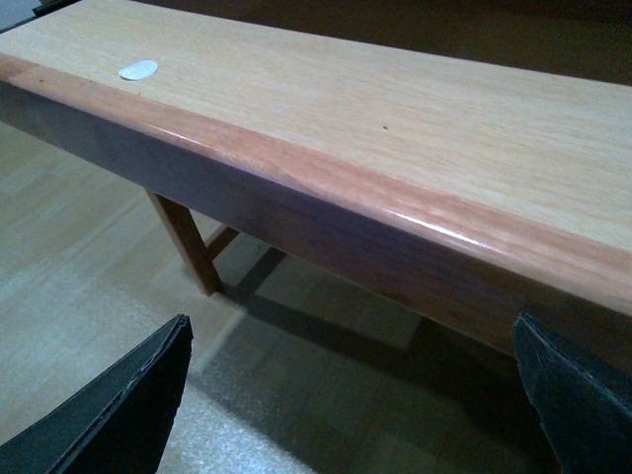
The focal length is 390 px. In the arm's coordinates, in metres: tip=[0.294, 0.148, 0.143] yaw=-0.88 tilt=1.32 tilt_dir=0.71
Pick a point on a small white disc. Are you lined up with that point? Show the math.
Small white disc: at (139, 69)
Spot straight below the gripper: (346, 361)
Error right in the image ≈ -0.122 m
Error up in the image ≈ 0.197 m
Image right, in the arm's axes = (cos(yaw), sin(yaw)) = (cos(-0.88), sin(-0.88)) = (0.637, -0.771)
Image up, in the arm's axes = (-sin(yaw), cos(yaw)) = (0.771, 0.637)
Move = error right × image right + error up × image up = -0.122 × (0.637, -0.771) + 0.197 × (0.771, 0.637) = (0.074, 0.220) m
Target = tip + move = (0.294, 0.148) + (0.074, 0.220) = (0.368, 0.368) m
Distance to move = √(0.074² + 0.220²) = 0.232 m
Lined up (within 0.02 m)? 0.232 ≥ 0.02, so no
